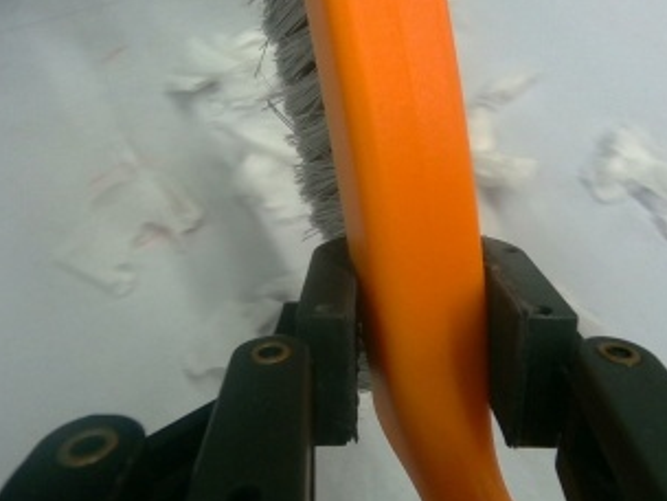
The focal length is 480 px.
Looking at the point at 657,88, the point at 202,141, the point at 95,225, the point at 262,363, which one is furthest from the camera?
the point at 657,88

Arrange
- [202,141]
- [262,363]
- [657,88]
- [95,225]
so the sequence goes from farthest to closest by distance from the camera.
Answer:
[657,88], [202,141], [95,225], [262,363]

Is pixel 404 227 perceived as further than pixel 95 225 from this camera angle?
No

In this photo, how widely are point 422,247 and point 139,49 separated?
24.6 centimetres

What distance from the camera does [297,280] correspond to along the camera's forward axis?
0.21 meters

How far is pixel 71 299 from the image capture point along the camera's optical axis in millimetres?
204

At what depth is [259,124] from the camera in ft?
0.74

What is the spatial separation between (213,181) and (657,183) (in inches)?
8.87

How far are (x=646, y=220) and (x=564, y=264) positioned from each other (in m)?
0.05

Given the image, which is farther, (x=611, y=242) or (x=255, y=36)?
(x=255, y=36)

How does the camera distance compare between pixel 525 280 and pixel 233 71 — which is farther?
pixel 233 71

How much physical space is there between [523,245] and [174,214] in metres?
0.16

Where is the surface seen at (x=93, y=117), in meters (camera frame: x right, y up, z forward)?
(-0.119, 0.066, 0.246)

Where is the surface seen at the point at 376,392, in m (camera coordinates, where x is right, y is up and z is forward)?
(0.009, -0.028, 0.095)

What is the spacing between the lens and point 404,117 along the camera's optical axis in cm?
7.9

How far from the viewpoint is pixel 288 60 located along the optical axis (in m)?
0.11

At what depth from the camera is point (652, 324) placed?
8.01 inches

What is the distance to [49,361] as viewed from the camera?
0.19 meters

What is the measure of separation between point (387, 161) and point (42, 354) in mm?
177

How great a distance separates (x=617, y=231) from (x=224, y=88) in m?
0.21

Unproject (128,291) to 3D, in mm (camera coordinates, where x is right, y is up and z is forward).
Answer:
(-85, -17, 206)

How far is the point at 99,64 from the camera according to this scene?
261 mm

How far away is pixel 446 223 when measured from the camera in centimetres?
8.2
